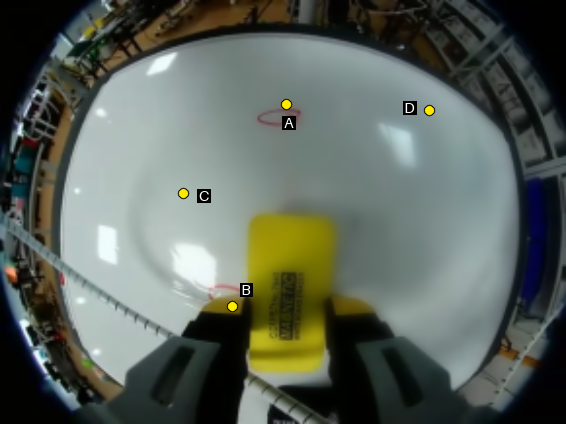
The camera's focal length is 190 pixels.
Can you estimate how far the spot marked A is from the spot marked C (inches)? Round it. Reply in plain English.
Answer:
roughly 5 inches
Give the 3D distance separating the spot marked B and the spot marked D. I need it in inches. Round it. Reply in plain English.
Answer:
They're about 11 inches apart.
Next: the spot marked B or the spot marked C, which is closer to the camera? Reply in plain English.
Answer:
The spot marked B is the nearer one.
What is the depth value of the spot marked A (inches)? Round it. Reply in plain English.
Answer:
The spot marked A sits about 6 inches away.
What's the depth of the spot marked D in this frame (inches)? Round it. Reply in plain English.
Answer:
About 6 inches.
